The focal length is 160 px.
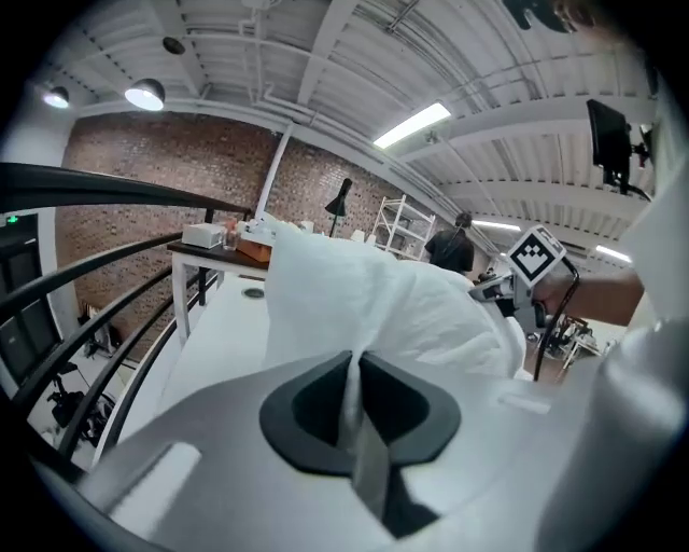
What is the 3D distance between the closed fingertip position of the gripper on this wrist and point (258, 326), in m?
0.246

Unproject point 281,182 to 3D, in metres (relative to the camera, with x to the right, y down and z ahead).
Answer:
(-1.118, -1.486, 2.394)

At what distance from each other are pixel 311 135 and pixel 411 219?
2.651 m

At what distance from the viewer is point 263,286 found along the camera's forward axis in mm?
436

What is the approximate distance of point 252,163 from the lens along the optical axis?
211.9 cm

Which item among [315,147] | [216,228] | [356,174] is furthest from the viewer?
[356,174]

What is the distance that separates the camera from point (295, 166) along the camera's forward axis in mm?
2395

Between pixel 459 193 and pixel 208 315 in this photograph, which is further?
pixel 459 193

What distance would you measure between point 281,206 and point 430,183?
2.886 meters

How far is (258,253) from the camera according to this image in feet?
2.163

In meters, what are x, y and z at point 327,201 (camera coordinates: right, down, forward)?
(-0.380, -1.279, 2.776)

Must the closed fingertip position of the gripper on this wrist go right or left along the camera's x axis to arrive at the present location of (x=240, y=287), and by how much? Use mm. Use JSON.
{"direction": "left", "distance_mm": 293}

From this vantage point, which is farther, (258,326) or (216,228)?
(216,228)

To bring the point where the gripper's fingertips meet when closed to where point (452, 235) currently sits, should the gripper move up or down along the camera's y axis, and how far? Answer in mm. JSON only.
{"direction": "up", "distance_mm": 420}

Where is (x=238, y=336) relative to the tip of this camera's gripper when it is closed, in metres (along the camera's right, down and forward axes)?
(-0.190, 0.053, 0.119)

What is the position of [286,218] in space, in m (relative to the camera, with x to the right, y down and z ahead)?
(-1.052, -0.916, 2.592)

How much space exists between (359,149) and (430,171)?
5.420 feet

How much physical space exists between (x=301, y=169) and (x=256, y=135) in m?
0.984

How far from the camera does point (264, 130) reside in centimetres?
200.5

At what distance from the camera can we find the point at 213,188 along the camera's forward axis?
1.985 meters

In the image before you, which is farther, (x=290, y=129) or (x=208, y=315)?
(x=290, y=129)

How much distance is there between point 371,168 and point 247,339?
3.447 meters

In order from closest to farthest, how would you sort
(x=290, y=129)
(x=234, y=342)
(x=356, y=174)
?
1. (x=234, y=342)
2. (x=290, y=129)
3. (x=356, y=174)

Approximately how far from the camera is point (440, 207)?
3.805 m

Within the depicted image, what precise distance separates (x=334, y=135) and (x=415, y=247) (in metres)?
2.622

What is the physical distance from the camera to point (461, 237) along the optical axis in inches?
54.94

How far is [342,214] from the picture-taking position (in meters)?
0.940
